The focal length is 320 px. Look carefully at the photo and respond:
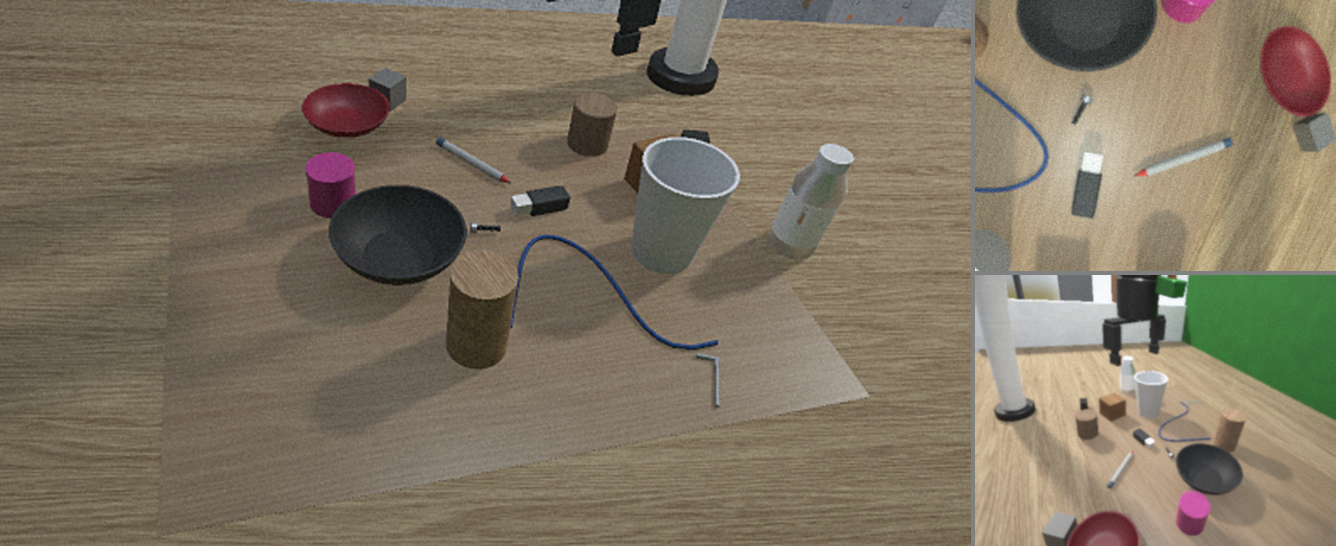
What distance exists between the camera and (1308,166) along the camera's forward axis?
0.346 meters

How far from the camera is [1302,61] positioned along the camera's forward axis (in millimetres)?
344

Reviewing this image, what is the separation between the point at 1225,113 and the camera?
0.325 meters

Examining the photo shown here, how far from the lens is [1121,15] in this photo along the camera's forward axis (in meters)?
0.304

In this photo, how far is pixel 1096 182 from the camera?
0.277 m

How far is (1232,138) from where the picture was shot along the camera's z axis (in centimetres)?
32.6

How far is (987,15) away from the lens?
11.07 inches

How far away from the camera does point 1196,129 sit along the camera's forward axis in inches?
12.52
